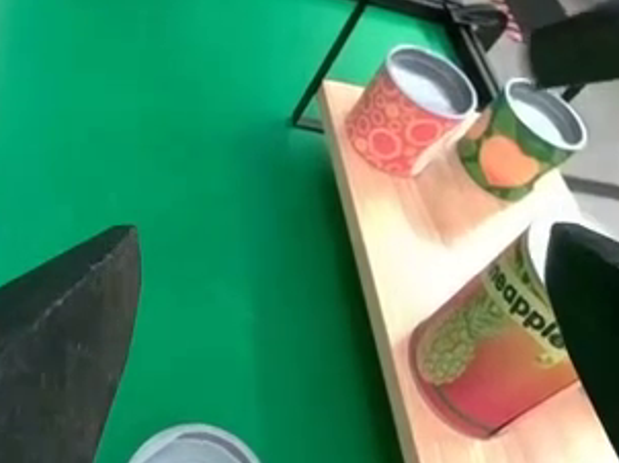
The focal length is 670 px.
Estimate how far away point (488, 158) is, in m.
0.447
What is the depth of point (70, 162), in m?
0.388
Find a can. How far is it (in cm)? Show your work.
Position in the image: (490, 357)
Edge pixels: (467, 286), (559, 390)
Size in pixels = √((559 - 467)² + (390 - 286)²) = 139 px
Physical size ≈ 6.0 cm
Depth = focal length · physical size / size in pixels = 670 · 6.0 / 139 = 28.9 cm
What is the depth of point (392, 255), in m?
0.380
